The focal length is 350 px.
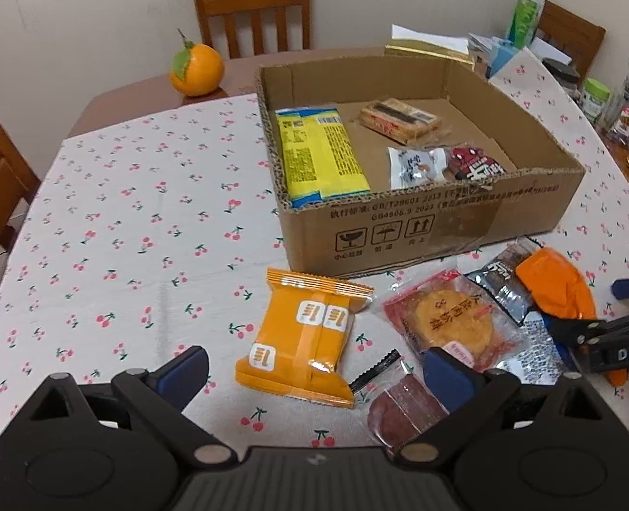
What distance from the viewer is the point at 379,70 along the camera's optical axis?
0.380 metres

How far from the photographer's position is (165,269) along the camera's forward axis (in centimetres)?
26.4

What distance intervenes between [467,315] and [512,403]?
13.8 centimetres

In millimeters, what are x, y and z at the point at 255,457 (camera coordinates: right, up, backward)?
(-11, -37, -57)

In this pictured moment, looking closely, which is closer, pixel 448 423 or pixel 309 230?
pixel 448 423

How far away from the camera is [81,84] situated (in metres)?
0.997

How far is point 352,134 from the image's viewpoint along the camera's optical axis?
1.155ft

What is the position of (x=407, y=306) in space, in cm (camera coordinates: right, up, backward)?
(6.0, -3.3, -22.2)

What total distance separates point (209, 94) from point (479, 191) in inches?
16.18

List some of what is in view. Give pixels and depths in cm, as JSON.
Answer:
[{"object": "dark red slice pack", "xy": [403, 403], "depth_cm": 19.7}, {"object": "dark grey packet", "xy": [504, 280], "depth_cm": 23.6}, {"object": "red-wrapped round cake", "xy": [453, 319], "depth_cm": 20.7}, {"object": "brown biscuit pack", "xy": [398, 118], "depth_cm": 33.6}, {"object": "orange fruit", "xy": [196, 68], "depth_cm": 41.6}, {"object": "yellow pack", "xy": [320, 152], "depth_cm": 29.9}]

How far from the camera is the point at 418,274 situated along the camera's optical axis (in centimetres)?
25.8

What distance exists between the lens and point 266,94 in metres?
0.369

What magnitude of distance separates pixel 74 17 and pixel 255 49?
691 mm

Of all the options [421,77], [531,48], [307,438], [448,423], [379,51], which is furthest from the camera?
[531,48]

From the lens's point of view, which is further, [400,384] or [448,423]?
[400,384]

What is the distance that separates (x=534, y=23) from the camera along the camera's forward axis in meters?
0.877

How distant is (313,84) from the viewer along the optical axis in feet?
1.237

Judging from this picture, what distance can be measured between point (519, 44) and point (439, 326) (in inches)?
50.18
